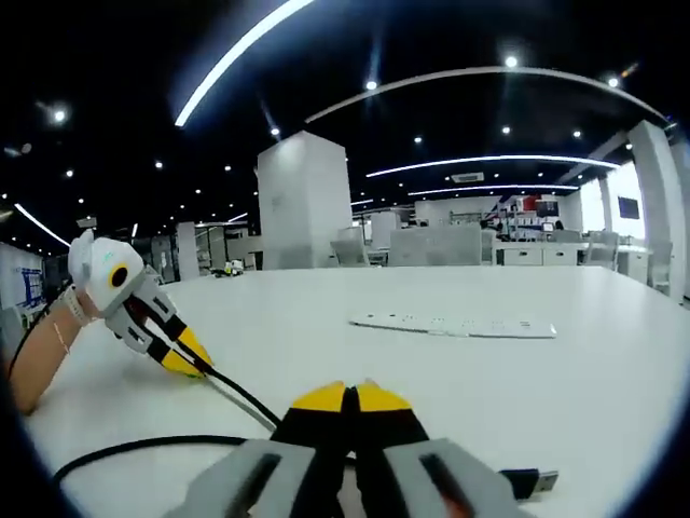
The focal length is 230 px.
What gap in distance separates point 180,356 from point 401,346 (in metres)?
0.243

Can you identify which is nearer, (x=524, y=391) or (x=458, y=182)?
(x=524, y=391)

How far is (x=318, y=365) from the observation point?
225mm

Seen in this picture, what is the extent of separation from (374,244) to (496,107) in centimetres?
298.4

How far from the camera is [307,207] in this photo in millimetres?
2732

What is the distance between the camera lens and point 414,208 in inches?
207.66

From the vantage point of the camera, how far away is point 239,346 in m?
0.277

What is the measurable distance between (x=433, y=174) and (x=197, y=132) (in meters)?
4.953

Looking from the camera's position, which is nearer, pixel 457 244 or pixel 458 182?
pixel 457 244

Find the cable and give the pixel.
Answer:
[140, 442]

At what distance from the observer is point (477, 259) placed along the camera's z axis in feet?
2.537

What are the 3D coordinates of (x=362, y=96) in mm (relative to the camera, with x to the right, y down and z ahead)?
(170, -2056, 2005)

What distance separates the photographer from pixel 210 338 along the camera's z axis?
1.009 ft

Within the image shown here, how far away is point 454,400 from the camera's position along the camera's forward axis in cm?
14.0

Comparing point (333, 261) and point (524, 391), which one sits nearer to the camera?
point (524, 391)

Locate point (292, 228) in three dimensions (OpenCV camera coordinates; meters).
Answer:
(-0.733, -0.629, 2.906)

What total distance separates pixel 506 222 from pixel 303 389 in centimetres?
587.4

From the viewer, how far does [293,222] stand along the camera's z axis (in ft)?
9.460
